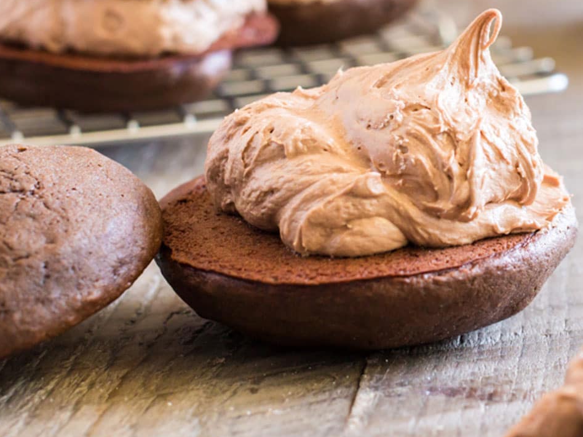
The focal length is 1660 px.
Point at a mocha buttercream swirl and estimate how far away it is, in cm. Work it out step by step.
Location: (388, 155)
Endpoints: (206, 175), (536, 140)
Apparent size = √((536 − 206)² + (175 − 140)²) = 332 px
Real size ≈ 5.7 cm
Distance from the camera = focal length × real size ÷ apparent size = 1660 × 5.7 ÷ 332 = 28.5 cm
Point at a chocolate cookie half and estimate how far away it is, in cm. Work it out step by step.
Location: (349, 287)
Endpoints: (160, 266), (538, 289)
Apparent size = √((538 − 160)² + (289 − 266)²) = 379 px
Real size ≈ 6.4 cm
Distance from the camera = focal length × real size ÷ apparent size = 1660 × 6.4 ÷ 379 = 28.0 cm
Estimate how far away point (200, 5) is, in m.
0.403
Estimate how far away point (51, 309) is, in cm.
27.4
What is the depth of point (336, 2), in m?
0.467
